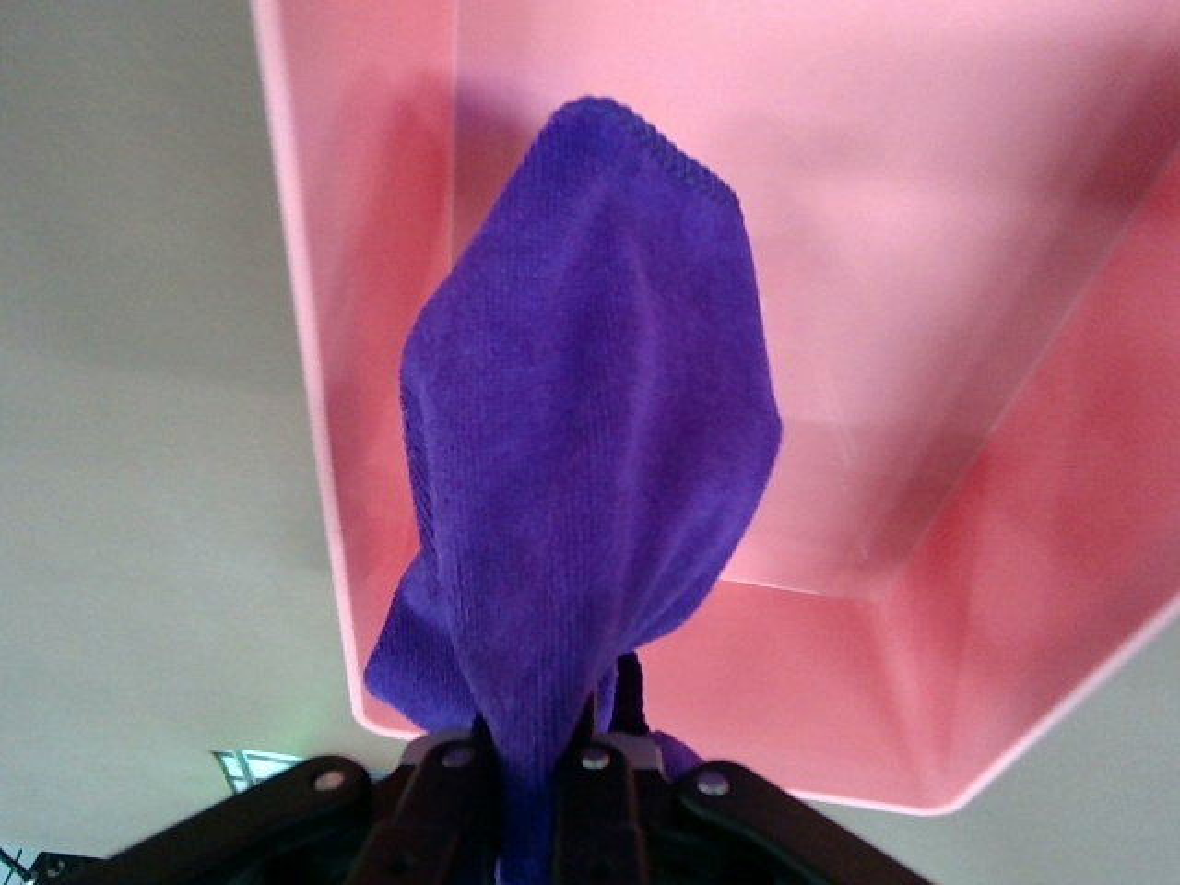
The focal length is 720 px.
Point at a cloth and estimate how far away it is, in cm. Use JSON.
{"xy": [587, 401], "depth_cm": 13.7}
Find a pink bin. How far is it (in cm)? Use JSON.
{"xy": [952, 174], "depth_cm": 22.6}
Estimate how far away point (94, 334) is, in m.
0.292
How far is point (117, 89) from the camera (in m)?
0.229
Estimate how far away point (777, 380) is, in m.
0.281
